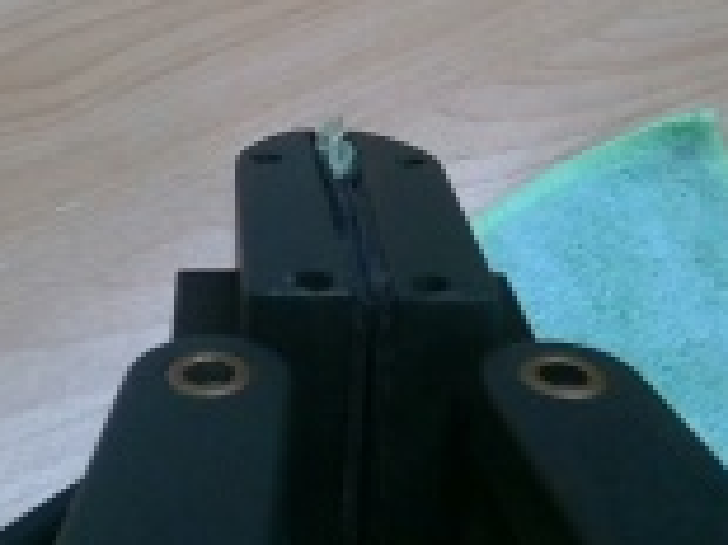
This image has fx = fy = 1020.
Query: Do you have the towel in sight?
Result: Yes
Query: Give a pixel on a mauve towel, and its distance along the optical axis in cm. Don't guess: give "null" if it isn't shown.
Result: null
